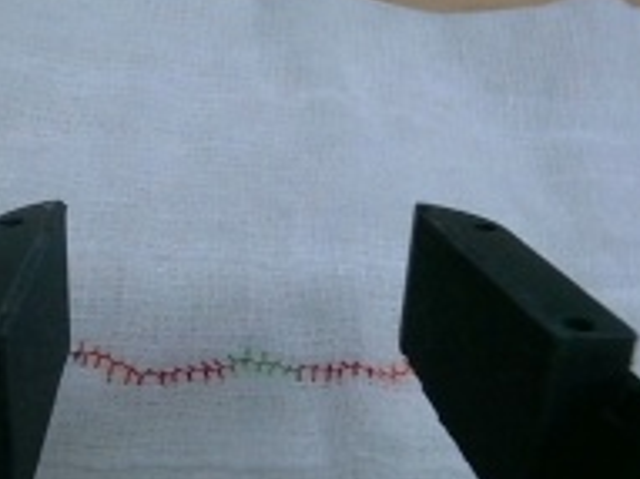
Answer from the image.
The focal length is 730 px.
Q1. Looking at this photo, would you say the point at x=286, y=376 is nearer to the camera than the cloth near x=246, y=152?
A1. yes

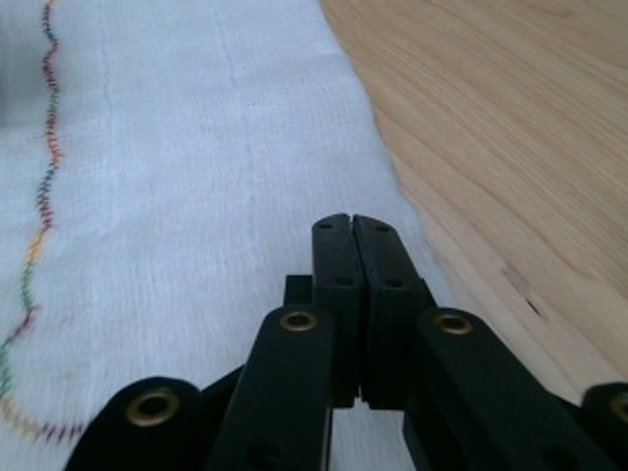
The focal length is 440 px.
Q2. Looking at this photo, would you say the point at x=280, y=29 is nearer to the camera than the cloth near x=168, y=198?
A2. no

